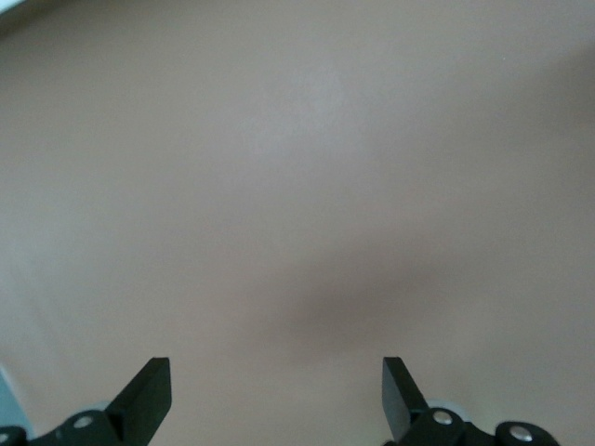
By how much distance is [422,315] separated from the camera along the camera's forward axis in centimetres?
51.6

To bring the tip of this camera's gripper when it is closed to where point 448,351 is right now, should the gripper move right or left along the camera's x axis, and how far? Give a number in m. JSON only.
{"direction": "right", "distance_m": 0.226}

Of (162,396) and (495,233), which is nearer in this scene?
(162,396)

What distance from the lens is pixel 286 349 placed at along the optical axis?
20.73 inches

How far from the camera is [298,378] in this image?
1.749ft

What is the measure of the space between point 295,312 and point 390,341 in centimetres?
14.6

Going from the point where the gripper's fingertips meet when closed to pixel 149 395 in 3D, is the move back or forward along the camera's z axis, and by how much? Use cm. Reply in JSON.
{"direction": "back", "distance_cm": 3.5}

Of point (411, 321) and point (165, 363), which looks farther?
point (411, 321)

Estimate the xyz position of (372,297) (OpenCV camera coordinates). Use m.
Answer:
(0.102, 0.101, 0.512)

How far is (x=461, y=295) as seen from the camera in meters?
0.509

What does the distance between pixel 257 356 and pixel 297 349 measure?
2.36 inches

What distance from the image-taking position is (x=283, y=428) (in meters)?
0.547

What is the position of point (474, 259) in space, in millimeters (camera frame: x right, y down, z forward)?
(242, 45, 498)

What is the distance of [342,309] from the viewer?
51.6cm

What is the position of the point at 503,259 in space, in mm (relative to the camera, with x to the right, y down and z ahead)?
(282, 45, 497)

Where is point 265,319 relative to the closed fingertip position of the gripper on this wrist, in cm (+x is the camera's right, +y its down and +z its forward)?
(-4.0, 7.1, 35.5)

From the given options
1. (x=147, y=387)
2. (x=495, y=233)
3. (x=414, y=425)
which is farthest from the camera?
(x=495, y=233)

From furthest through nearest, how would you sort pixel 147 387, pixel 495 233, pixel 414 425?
pixel 495 233
pixel 147 387
pixel 414 425

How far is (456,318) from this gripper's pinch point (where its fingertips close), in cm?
42.7

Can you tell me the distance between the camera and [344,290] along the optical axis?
0.512m

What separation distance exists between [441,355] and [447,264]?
13.7 centimetres

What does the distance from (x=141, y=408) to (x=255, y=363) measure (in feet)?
1.417

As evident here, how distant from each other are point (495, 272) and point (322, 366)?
28.1 cm

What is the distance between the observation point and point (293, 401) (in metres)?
0.539

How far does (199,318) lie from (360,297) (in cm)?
23.3

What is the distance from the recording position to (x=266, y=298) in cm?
51.5
